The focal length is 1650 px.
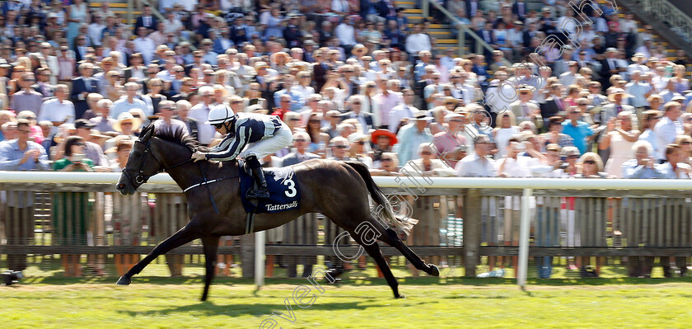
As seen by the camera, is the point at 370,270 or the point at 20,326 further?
the point at 370,270

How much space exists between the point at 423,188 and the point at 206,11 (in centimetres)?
1116

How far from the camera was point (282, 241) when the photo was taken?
14.4 m

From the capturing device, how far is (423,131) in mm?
17172

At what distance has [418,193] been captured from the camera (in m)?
14.2

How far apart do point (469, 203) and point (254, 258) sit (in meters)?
1.92

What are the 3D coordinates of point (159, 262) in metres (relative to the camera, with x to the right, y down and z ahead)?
(-1.62, 0.85, 14.35)

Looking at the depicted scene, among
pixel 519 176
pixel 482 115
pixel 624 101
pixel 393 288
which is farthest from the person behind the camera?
pixel 624 101

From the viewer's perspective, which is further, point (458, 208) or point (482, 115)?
point (482, 115)

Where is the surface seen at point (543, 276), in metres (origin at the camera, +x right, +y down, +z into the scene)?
(1.72, 0.98, 14.41)

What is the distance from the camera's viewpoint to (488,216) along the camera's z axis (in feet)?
47.1

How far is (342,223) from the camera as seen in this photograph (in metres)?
13.4

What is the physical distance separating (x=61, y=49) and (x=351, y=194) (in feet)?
30.9

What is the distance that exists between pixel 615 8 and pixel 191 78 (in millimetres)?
12418

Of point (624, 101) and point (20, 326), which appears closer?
point (20, 326)

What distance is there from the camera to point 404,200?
1423cm

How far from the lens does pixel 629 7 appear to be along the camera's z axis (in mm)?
31484

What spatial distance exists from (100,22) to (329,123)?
645 centimetres

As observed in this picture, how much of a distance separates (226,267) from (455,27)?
1461cm

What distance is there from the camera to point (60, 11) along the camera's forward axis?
2323 cm

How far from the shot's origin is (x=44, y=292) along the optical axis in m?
12.9

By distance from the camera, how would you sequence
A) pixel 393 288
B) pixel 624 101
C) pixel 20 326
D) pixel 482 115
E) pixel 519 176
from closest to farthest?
pixel 20 326 < pixel 393 288 < pixel 519 176 < pixel 482 115 < pixel 624 101

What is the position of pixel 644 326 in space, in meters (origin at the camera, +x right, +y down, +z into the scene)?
(1.97, 1.06, 10.89)
